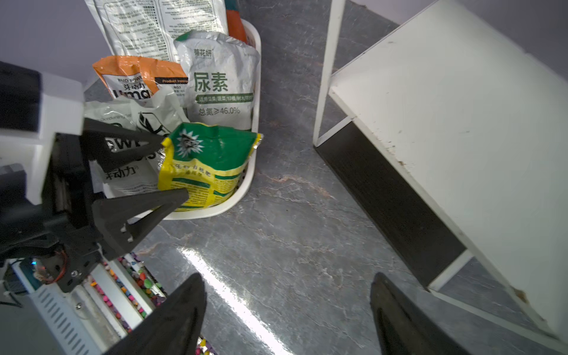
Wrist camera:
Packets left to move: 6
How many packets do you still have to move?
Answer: 6 packets
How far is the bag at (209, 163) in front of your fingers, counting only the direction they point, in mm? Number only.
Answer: 148
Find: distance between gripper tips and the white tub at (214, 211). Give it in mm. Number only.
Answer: 211
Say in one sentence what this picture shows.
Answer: A black and white robot gripper is at a white container of printed plastic packets on a grey marbled surface, with a white shelf-like stand to the right.
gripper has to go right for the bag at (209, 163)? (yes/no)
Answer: no
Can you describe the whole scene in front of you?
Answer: A white container filled with printed packets, including green-and-yellow, orange and mostly white ones, sits on a grey marbled surface at the upper left. A black and white gripper reaches in from the left, with strings of colourful bead-like pieces below it. On the right is a stand with a white top and a white frame, and a bright streak of light is reflected near the bottom.
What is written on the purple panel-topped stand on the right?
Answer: The stand's top is white, not purple, and no writing is visible on it.
